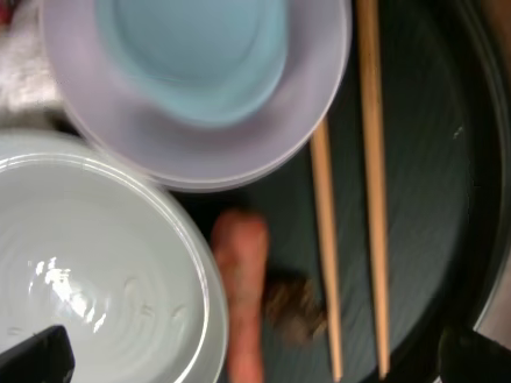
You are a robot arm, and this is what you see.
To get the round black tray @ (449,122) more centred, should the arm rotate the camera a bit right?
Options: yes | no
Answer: yes
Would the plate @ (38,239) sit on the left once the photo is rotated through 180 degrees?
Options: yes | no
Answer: no
